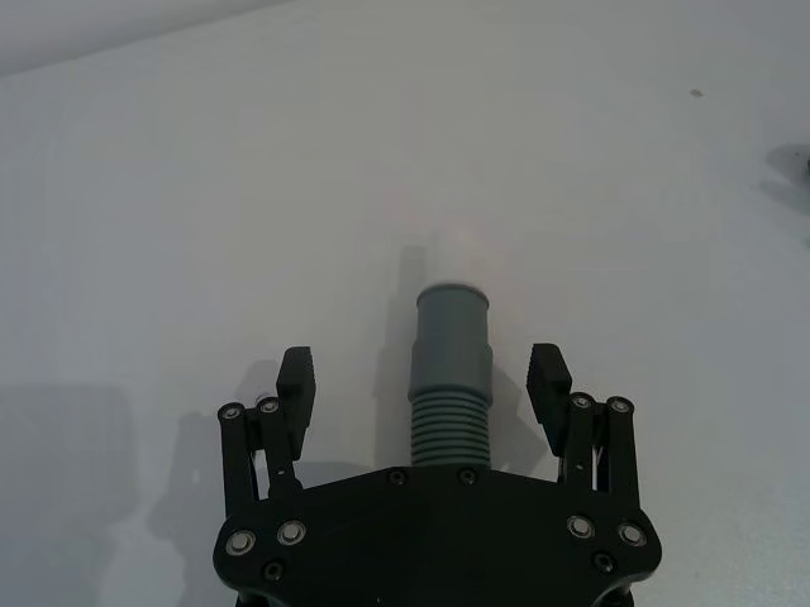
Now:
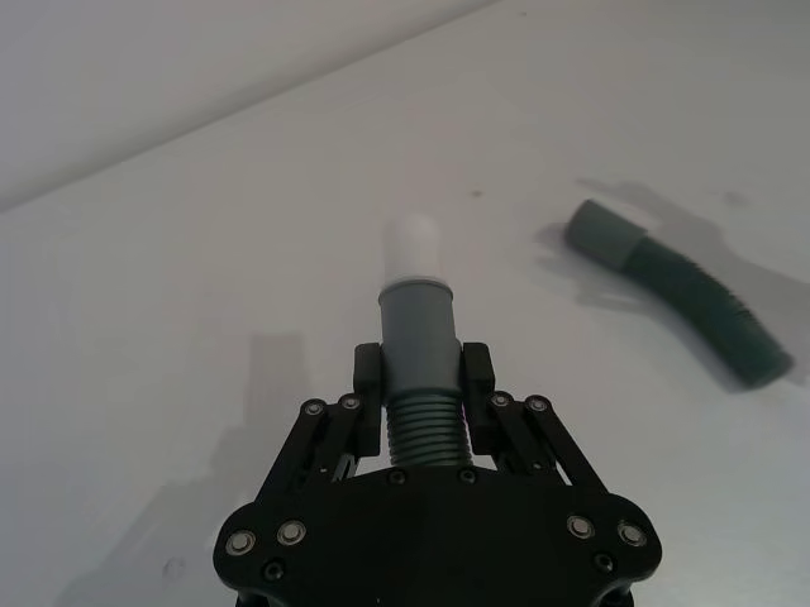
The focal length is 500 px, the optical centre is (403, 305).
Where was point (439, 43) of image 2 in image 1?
out of view
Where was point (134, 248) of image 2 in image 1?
[298, 96]
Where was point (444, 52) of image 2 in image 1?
out of view
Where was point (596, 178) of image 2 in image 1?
out of view
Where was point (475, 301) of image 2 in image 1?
[666, 216]
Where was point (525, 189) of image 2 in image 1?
[764, 98]
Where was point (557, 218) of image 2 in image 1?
[802, 140]
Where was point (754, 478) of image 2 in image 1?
out of view
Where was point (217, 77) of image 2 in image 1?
out of view
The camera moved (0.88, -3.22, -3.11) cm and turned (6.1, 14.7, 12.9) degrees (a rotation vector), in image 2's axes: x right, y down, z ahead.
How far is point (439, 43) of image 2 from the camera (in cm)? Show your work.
Same point in image 1: out of view, so can't triangulate
Depth ≈ 44.6 cm
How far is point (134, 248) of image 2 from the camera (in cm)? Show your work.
Same point in image 1: (298, 96)
Lens distortion: small
Without the rotation = (298, 96) rotated by (-6.1, -14.7, -12.9) degrees = (118, 183)
Shift in y = 183 - 248 = -65 px
Pixels from centre = 183 - 305 = -122 px
Depth = (focal length × move down - pixels from centre × move ahead) / shift = (500 × (-3.22) - (-122) × (-3.11)) / (-65) = (-1610 - 379.42) / (-65) = -1989.42 / (-65) = 30.6 cm
